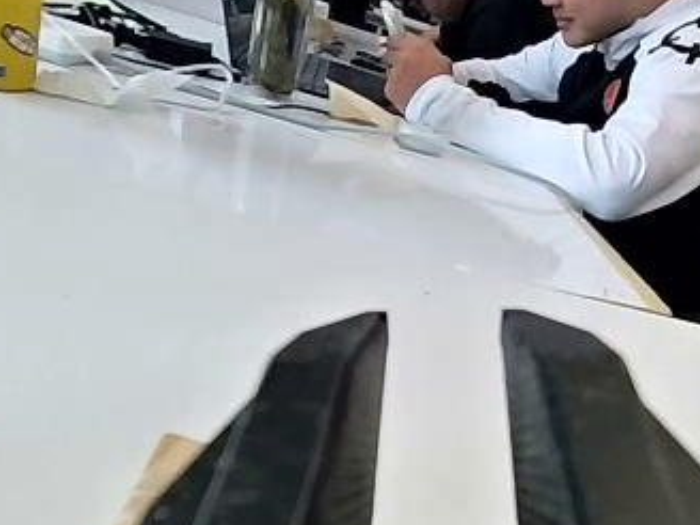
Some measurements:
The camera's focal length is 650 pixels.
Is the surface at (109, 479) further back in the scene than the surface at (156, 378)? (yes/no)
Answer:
no
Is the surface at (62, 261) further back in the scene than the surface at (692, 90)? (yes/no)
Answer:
no
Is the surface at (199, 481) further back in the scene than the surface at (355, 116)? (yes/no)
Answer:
no
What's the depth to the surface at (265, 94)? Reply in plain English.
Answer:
The depth is 79.9 centimetres.
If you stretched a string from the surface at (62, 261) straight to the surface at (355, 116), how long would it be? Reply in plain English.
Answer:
Around 52.7 centimetres.
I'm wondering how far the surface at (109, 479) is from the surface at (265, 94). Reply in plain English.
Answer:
The distance is about 66.0 centimetres.
